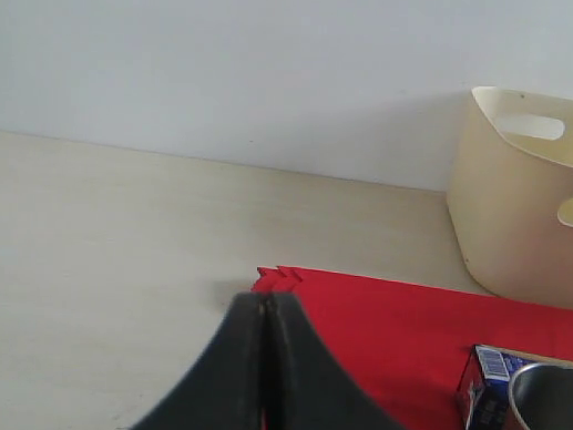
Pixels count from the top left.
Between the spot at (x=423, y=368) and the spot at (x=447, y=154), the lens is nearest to the spot at (x=423, y=368).
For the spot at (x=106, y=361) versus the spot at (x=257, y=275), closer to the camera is the spot at (x=106, y=361).
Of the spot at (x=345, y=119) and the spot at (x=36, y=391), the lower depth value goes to the spot at (x=36, y=391).
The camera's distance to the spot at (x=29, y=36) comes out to 24.8 inches.
